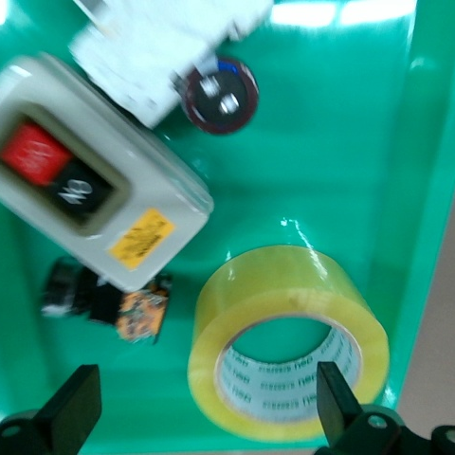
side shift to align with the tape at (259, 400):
2.7 cm to the right
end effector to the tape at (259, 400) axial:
6.2 cm
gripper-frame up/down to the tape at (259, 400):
5.0 cm down
